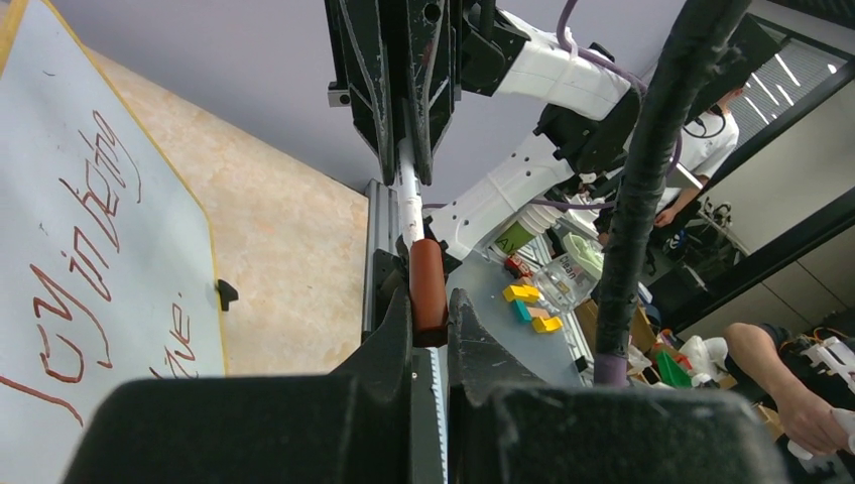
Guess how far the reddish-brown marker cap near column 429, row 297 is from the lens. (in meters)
0.133 meters
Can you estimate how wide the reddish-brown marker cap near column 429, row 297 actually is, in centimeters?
1.1 centimeters
